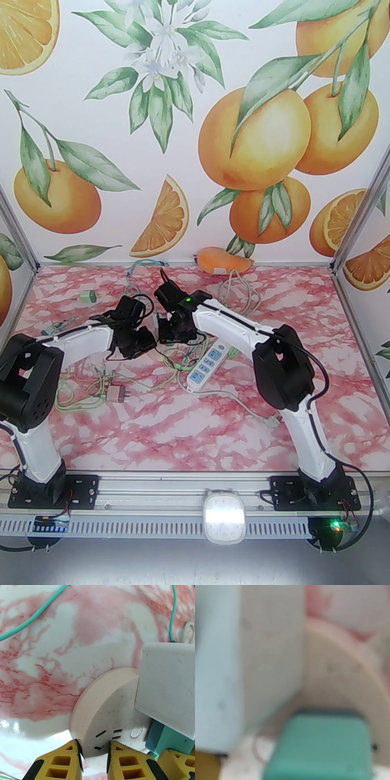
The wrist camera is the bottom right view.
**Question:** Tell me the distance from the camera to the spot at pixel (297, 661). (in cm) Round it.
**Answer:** 10 cm

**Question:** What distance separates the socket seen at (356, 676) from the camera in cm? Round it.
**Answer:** 10 cm

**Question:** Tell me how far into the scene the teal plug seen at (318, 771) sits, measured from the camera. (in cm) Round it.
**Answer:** 7 cm

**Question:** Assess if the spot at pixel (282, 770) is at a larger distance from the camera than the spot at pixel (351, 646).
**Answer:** No

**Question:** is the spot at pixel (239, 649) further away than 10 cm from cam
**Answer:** No

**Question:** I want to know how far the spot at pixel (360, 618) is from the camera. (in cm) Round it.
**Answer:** 13 cm

